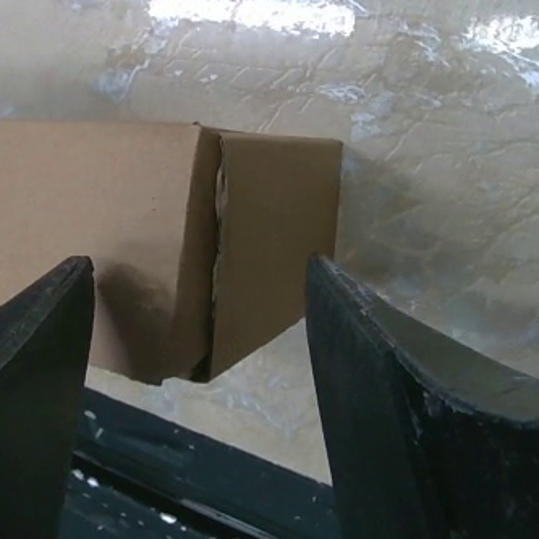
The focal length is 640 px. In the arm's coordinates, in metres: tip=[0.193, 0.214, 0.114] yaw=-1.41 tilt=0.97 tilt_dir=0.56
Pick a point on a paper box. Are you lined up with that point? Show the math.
Paper box: at (60, 216)
Where the gripper would land if lowered vertically: (196, 269)
Offset right in the image: about -0.039 m
Offset up in the image: about 0.011 m
Image right, in the arm's axes = (cos(yaw), sin(yaw)) = (cos(-1.41), sin(-1.41)) = (0.160, -0.987)
Image up, in the arm's axes = (-sin(yaw), cos(yaw)) = (0.987, 0.160)
Move = offset right * image right + offset up * image up = -0.039 * (0.160, -0.987) + 0.011 * (0.987, 0.160) = (0.005, 0.040) m
Target = tip + move = (0.193, 0.214) + (0.005, 0.040) = (0.198, 0.254) m
Distance to move = sqrt(0.005^2 + 0.040^2) = 0.040 m
Lined up (within 0.02 m)? 0.040 >= 0.02, so no
